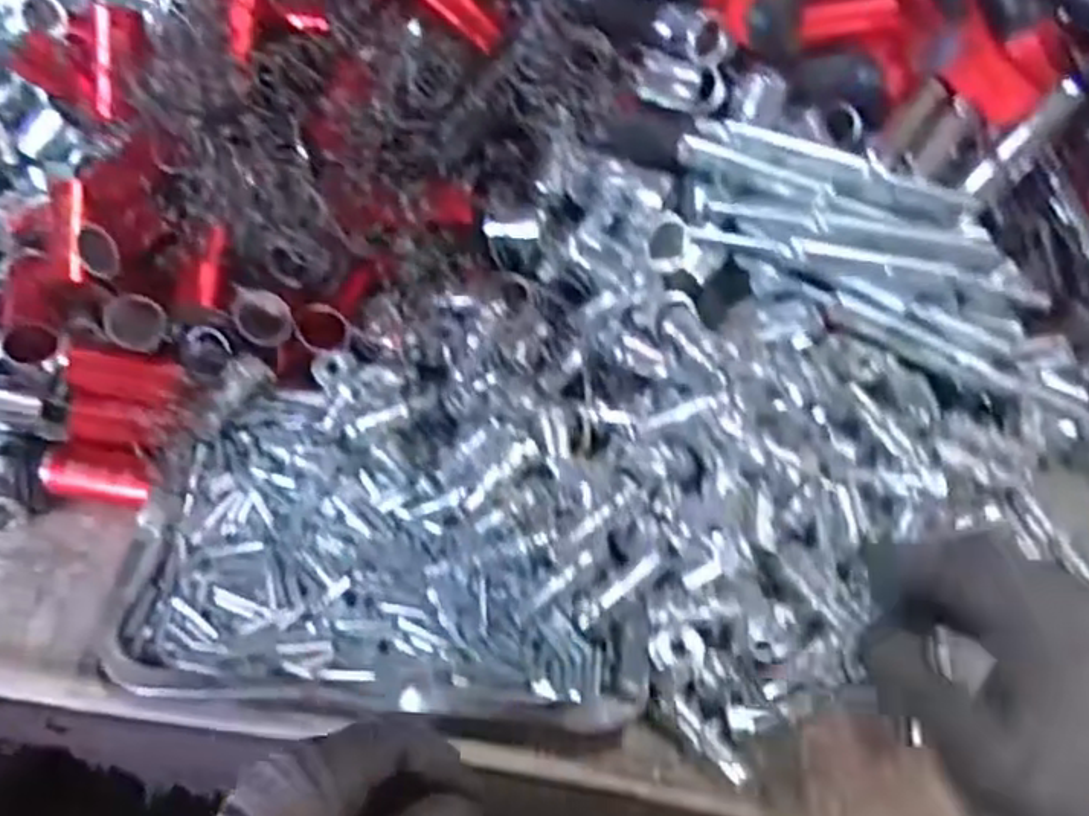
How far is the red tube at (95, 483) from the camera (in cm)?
50.4
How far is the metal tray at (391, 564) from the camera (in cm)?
47.3
